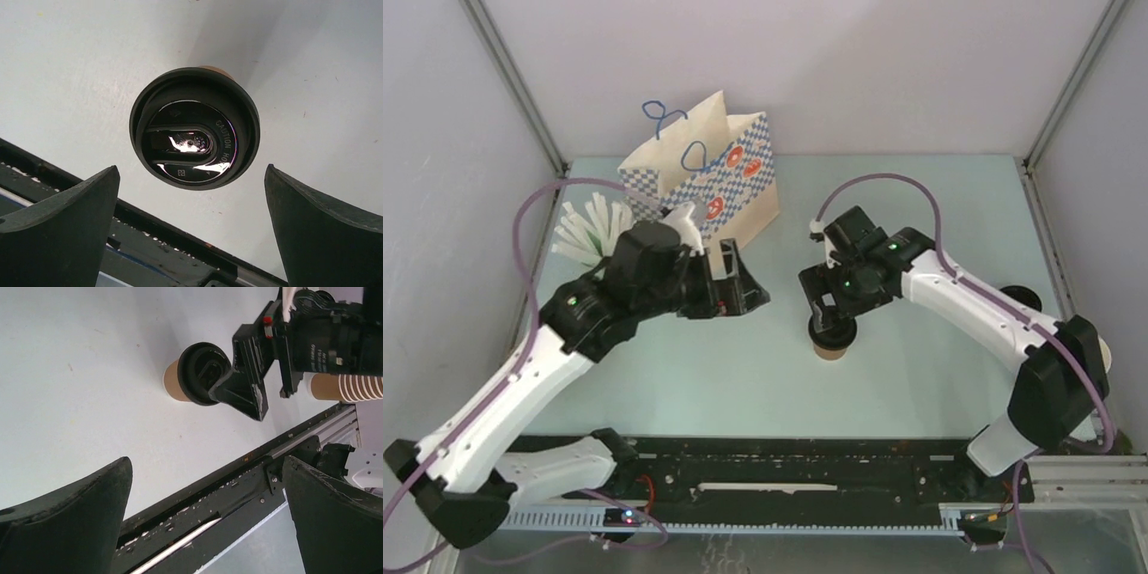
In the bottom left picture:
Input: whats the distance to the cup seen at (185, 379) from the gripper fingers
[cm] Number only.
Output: 21.4
